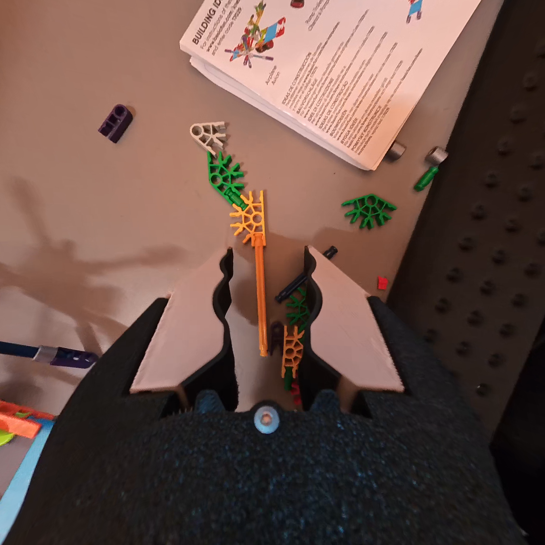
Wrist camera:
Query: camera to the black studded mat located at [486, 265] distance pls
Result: 15.0 centimeters
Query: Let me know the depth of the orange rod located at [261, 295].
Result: 15.9 centimeters
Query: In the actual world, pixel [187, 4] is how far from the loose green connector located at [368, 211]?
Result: 18.3 centimeters
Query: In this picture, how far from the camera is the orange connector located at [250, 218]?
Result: 15.7 centimeters
